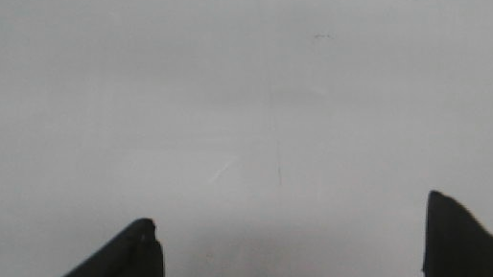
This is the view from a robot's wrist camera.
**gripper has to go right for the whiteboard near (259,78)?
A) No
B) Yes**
A

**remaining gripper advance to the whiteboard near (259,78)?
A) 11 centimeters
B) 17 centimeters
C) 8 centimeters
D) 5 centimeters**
B

